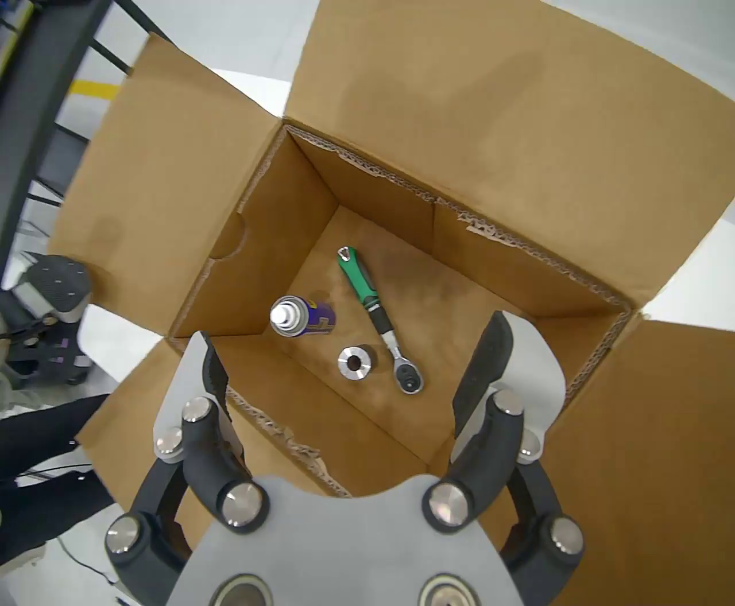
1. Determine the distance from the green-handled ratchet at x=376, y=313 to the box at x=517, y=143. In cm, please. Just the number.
22.2
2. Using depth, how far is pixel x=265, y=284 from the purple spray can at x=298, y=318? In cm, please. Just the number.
9.8
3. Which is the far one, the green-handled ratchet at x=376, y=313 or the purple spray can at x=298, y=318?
green-handled ratchet
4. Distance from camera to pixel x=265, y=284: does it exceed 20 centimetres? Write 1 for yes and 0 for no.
1
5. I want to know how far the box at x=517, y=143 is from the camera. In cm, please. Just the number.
16.7
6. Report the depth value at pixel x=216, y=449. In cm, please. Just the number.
7.2
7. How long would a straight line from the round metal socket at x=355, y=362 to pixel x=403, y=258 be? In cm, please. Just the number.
14.4
